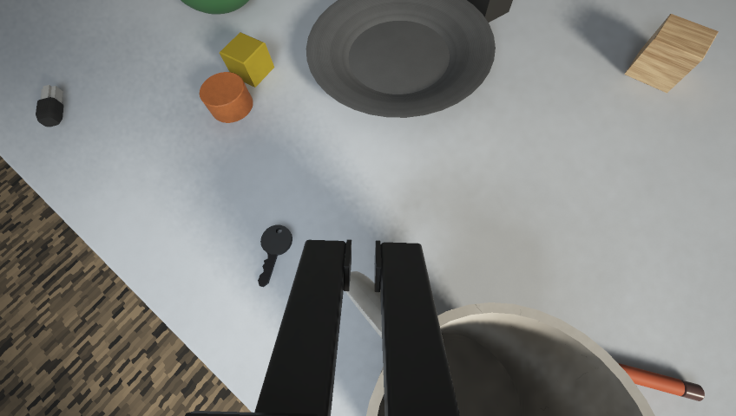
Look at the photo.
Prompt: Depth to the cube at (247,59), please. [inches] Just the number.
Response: 10.1

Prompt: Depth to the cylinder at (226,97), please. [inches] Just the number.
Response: 9.9

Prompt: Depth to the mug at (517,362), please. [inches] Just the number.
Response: 6.3

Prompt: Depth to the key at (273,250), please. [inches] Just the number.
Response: 8.6

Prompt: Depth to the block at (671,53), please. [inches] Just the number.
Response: 9.2

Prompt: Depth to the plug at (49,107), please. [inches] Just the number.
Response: 10.5

